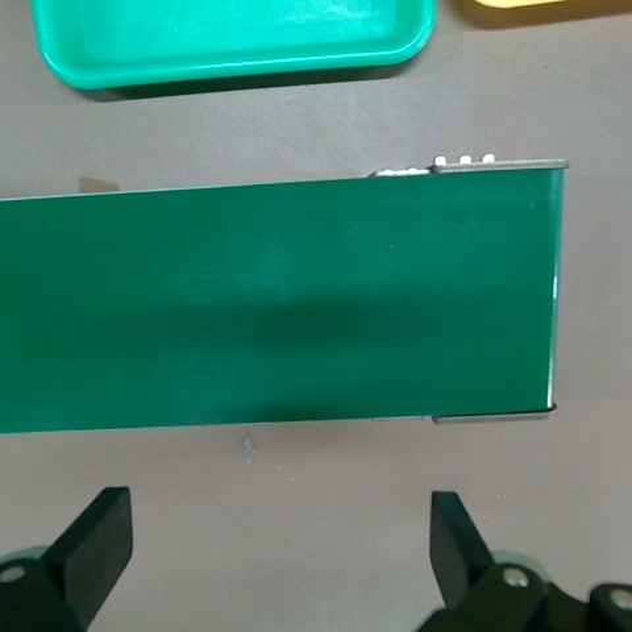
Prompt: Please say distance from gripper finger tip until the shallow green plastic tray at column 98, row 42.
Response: 33.7 cm.

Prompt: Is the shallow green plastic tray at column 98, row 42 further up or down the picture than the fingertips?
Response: Up.

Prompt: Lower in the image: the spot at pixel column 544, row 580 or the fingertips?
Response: The spot at pixel column 544, row 580.

